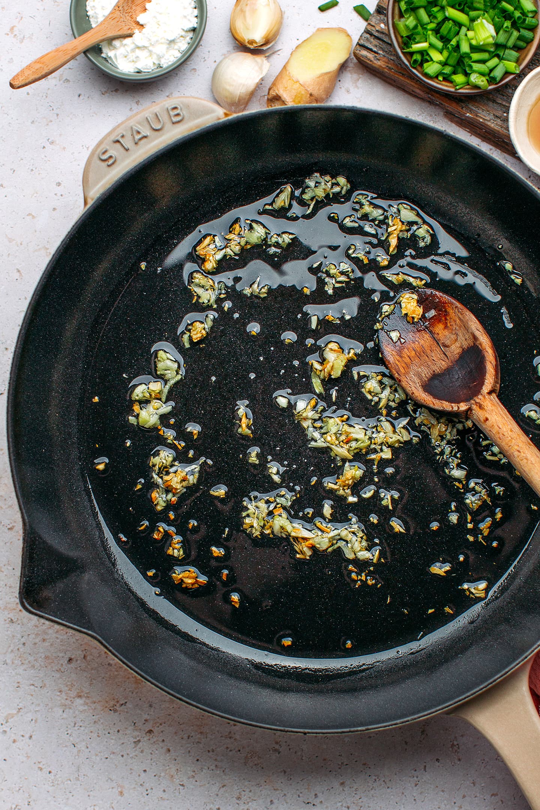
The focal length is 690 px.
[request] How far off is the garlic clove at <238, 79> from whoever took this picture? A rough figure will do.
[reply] about 37 cm
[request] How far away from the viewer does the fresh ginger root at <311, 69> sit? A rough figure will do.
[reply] about 37 cm
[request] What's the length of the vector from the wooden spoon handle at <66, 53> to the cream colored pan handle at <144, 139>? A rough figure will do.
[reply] about 7 cm
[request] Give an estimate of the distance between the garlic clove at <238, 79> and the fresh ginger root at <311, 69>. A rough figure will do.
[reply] about 4 cm
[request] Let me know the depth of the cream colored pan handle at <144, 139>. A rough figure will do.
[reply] about 35 cm
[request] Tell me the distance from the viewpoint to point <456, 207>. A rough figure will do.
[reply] about 37 cm
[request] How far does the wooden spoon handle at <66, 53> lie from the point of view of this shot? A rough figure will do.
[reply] about 36 cm
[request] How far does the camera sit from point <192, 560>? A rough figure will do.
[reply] about 36 cm
